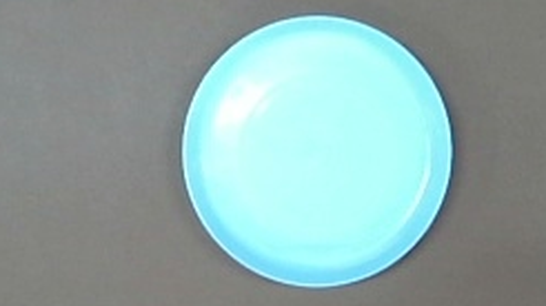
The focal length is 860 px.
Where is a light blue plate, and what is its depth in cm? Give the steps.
Location: (316, 125)
Edge pixels: (222, 246), (412, 56)
Size in pixels = sqrt((412 - 222)^2 + (246 - 56)^2) = 269 px
Actual size ≈ 18.6 cm
Depth = focal length * actual size / size in pixels = 860 * 18.6 / 269 = 59.5 cm
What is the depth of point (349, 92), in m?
0.60
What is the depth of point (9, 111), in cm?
61.7
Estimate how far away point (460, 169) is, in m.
0.61
